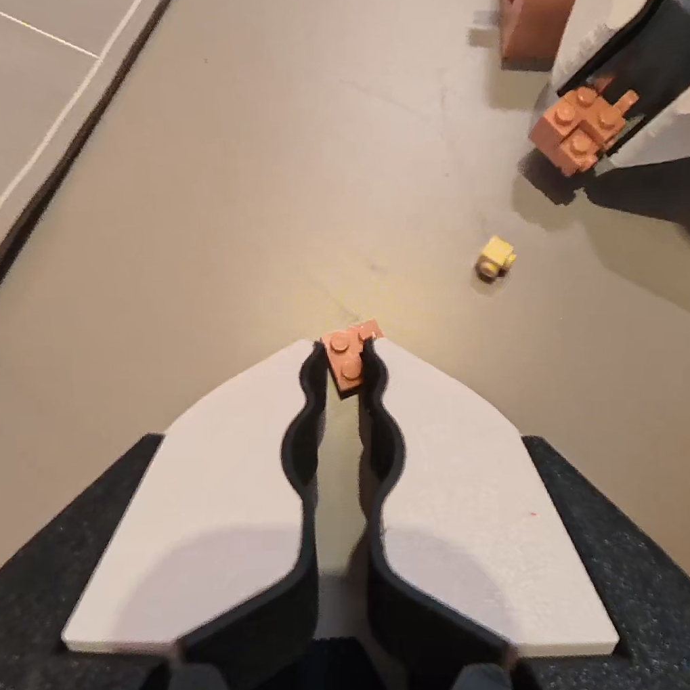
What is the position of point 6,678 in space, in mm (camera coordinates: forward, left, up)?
(56, 37, -36)

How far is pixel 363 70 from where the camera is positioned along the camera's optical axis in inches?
6.72

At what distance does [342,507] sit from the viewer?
0.459 feet

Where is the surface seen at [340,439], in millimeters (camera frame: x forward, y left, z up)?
(144, 1, -26)

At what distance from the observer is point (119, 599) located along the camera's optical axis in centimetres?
6.5

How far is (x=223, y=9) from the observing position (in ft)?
0.576

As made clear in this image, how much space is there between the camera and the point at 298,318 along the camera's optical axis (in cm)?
15.2

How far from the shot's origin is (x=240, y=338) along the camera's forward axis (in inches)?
5.94

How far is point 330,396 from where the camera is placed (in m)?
0.147

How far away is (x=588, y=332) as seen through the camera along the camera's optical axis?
152 millimetres

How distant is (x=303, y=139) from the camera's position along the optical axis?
0.542ft
